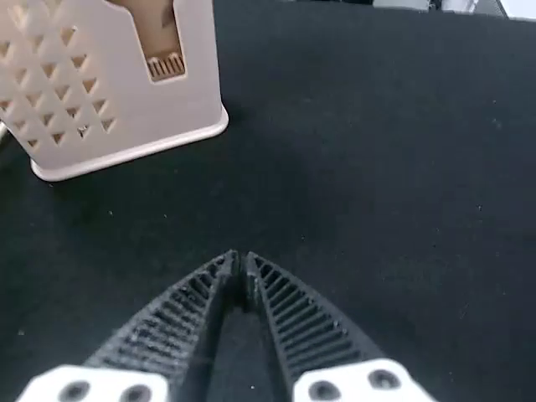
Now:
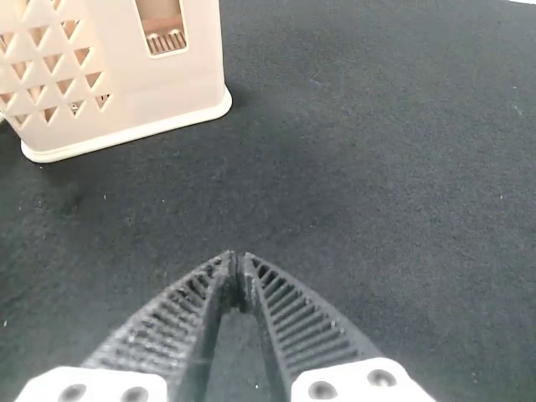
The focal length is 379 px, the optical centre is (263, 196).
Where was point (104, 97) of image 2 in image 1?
[109, 121]
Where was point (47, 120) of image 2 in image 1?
[56, 142]
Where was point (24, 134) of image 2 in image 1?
[36, 155]
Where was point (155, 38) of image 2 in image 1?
[156, 62]
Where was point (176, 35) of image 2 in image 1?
[175, 59]
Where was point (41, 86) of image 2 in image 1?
[50, 111]
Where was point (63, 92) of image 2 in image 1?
[71, 116]
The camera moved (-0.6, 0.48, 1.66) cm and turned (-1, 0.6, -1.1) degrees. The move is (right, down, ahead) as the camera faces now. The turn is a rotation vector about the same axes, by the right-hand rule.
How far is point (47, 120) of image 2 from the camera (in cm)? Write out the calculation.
In image 1: (56, 142)
Lens distortion: small
Without the rotation = (56, 142) rotated by (1, -0.6, 1.1) degrees = (51, 131)
Disparity in y = 131 - 120 = 11 px
Pixels from centre = 131 - 196 = -65 px
Depth = (focal length * move down - pixels from centre * move ahead) / disparity = (379 * 0.48 - (-65) * 1.66) / 11 = (181.92 - (-107.9)) / 11 = 289.82 / 11 = 26.3 cm
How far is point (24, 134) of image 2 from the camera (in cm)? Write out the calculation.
In image 1: (36, 155)
Lens distortion: small
Without the rotation = (36, 155) rotated by (1, -0.6, 1.1) degrees = (31, 144)
Disparity in y = 144 - 134 = 10 px
Pixels from centre = 144 - 196 = -52 px
Depth = (focal length * move down - pixels from centre * move ahead) / disparity = (379 * 0.48 - (-52) * 1.66) / 10 = (181.92 - (-86.32)) / 10 = 268.24 / 10 = 26.8 cm
